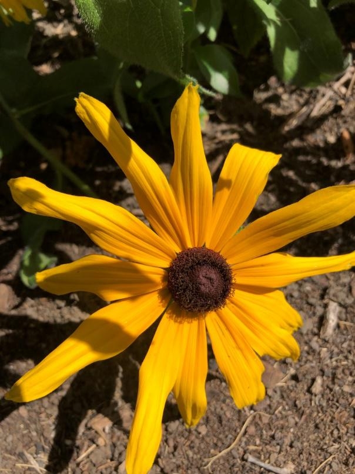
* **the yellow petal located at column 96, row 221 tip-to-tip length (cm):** 4.9
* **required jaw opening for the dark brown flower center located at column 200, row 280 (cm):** 1.9
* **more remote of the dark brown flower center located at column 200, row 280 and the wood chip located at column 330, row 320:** wood chip
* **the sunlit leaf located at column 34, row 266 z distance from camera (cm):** 27.1
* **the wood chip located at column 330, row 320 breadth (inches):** 0.2
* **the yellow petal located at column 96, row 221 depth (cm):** 21.9
